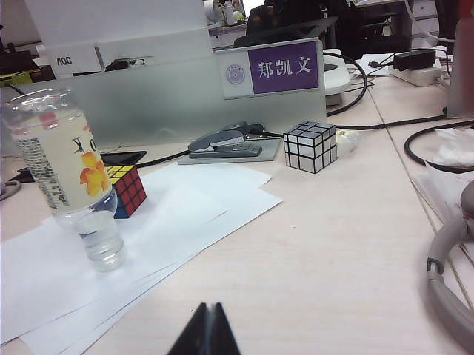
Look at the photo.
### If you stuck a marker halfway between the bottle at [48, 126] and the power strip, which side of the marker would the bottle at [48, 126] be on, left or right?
left

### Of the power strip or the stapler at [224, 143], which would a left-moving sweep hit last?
the stapler

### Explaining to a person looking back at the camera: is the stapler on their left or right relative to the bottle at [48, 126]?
left

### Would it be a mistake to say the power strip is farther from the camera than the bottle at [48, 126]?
no

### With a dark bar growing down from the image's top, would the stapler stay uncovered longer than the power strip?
yes

